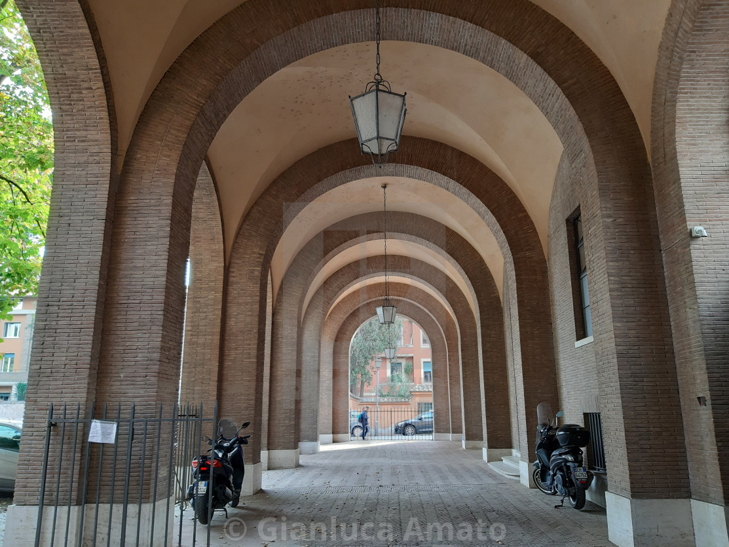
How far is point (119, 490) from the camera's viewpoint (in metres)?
5.38

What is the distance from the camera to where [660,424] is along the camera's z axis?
5650 millimetres

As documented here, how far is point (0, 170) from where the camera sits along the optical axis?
9121 millimetres

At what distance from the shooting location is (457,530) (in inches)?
251

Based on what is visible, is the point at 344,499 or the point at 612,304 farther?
the point at 344,499

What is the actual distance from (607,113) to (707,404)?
3.42m

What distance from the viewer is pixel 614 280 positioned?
603 centimetres

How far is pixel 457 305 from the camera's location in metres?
19.0

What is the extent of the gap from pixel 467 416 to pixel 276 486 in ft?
30.5

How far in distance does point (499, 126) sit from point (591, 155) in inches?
130

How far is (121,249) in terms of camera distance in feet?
19.4

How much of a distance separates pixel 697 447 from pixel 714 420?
422 millimetres

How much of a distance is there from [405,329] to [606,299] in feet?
125

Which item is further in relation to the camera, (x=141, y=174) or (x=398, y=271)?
(x=398, y=271)

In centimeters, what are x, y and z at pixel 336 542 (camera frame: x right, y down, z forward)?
(-31, 295, 591)

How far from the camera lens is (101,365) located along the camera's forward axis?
5623 mm

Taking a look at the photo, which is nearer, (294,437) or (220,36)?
(220,36)

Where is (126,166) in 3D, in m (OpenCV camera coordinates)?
(-2.70, -1.22, 6.11)

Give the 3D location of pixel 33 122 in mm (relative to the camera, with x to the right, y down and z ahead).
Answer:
(-5507, -2519, 8980)

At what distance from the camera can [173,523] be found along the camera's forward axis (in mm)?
5982

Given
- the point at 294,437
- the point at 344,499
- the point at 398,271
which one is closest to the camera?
the point at 344,499

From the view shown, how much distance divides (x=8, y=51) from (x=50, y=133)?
4.40 ft

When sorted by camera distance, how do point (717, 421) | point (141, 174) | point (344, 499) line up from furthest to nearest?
point (344, 499), point (141, 174), point (717, 421)
